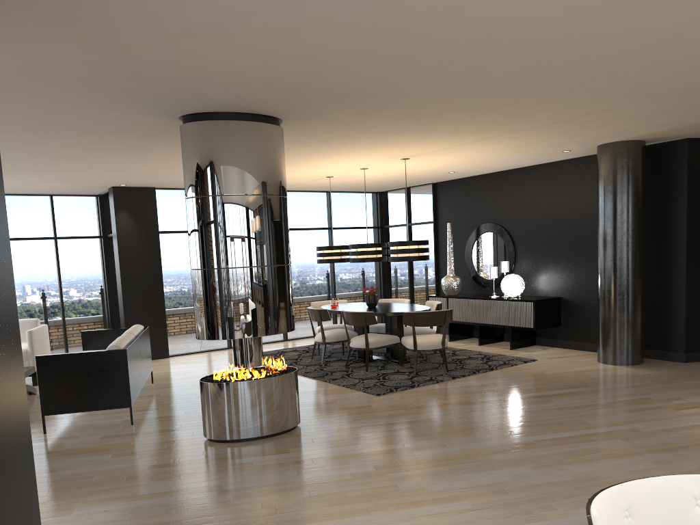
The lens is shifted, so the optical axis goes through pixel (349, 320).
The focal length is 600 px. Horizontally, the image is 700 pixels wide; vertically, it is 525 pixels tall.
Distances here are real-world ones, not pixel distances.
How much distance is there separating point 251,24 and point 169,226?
7.18 m

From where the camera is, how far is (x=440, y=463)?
4.43 m

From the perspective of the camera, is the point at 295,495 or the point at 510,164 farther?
the point at 510,164

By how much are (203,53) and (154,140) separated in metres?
2.64

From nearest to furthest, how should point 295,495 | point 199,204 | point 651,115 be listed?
point 295,495
point 199,204
point 651,115

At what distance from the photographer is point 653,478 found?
2266 mm

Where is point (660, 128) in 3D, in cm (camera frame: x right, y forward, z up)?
(335, 651, 207)

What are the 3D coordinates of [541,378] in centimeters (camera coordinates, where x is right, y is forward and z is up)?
(223, 704, -68)

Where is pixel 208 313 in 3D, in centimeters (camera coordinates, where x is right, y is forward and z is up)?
(-117, 502, 6)

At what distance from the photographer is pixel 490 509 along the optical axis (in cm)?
361

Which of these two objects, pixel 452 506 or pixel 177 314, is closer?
pixel 452 506

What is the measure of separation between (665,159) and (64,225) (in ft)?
29.6

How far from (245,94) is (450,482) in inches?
122

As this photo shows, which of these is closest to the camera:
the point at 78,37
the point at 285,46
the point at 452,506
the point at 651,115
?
the point at 78,37

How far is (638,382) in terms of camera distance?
21.7 ft

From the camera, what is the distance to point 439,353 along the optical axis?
8.90 m

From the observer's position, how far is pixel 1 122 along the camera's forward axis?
485 centimetres

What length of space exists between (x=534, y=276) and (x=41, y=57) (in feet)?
24.6

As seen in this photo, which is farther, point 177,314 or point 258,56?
point 177,314

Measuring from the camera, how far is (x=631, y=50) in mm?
3783

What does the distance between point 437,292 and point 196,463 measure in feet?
23.4

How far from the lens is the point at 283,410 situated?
17.4ft

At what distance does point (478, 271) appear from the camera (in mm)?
10161
